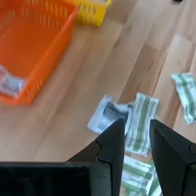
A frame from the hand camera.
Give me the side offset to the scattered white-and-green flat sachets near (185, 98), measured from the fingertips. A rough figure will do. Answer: 9 centimeters right
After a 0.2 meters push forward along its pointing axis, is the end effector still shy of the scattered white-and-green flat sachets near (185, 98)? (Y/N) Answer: N
